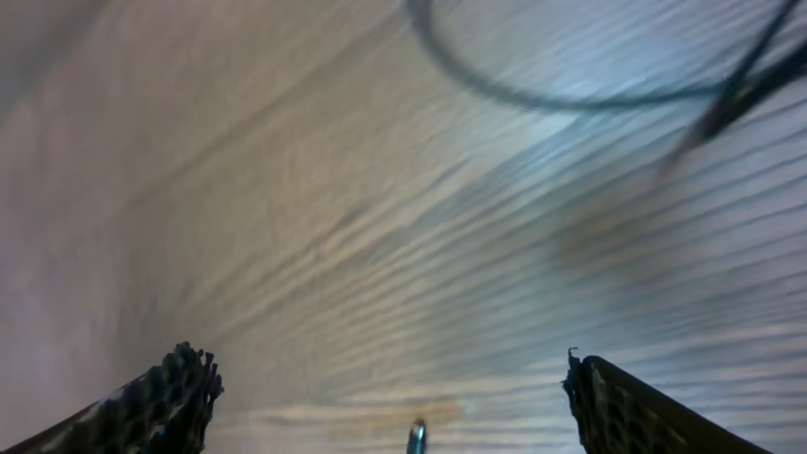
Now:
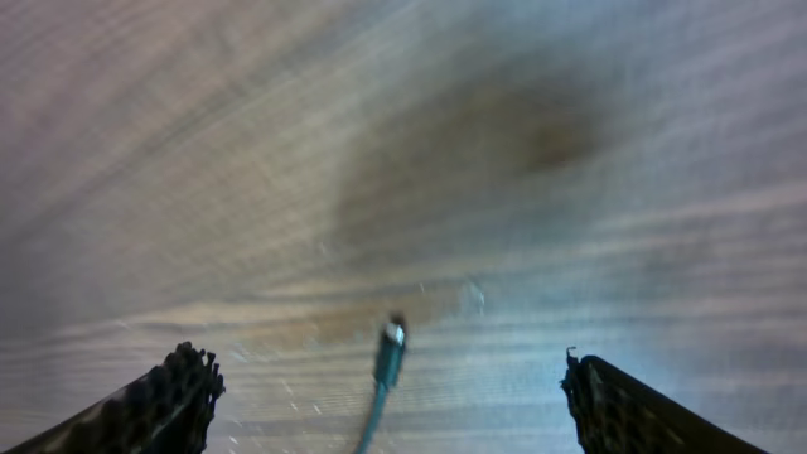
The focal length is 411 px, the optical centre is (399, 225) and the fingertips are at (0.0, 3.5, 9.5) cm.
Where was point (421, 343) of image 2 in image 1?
[436, 439]
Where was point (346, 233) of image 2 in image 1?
[389, 361]
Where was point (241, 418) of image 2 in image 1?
out of view
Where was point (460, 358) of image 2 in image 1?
[464, 451]
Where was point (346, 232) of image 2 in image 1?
[390, 360]
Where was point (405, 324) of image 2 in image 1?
[425, 425]
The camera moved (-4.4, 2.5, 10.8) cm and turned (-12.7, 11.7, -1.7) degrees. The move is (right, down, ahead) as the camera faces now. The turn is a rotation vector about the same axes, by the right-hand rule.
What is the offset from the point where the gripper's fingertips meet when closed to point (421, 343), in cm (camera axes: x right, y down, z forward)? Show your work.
Match in image 1: (436, 439)
Lens distortion: small
Without the rotation = (436, 439) rotated by (12.7, -11.7, 1.7) degrees = (347, 334)
Disparity in x = 347 − 421 = -74 px
Pixels from centre = 347 − 399 = -52 px
Depth = (focal length × move right − pixels from centre × move ahead) / disparity = (411 × (-4.4) − (-52) × 10.8) / (-74) = (-1808.4 − (-561.6)) / (-74) = -1246.8 / (-74) = 16.8 cm
Right of the camera = (x − centre x) × depth / focal length = (421 − 399) × 16.8 / 411 = 0.9 cm
Down from the camera = (y − centre y) × depth / focal length = (343 − 225) × 16.8 / 411 = 4.8 cm
From the fingertips = (right, down, depth) − fingertips = (0.9, 4.8, 16.8) − (0.0, 3.5, 9.5) = (0.9, 1.3, 7.3) cm
Is that point where the fingertips would close? no
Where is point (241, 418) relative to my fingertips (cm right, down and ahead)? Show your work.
Match in image 1: out of view, so can't triangulate
Depth ≈ 22.0 cm
Right of the camera ≈ -8.6 cm
Down from the camera ≈ 10.4 cm
From the fingertips = (right, down, depth) − fingertips = (-8.6, 10.4, 22.0) − (0.0, 3.5, 9.5) = (-8.6, 6.9, 12.5) cm
Is that point where the fingertips would close? no
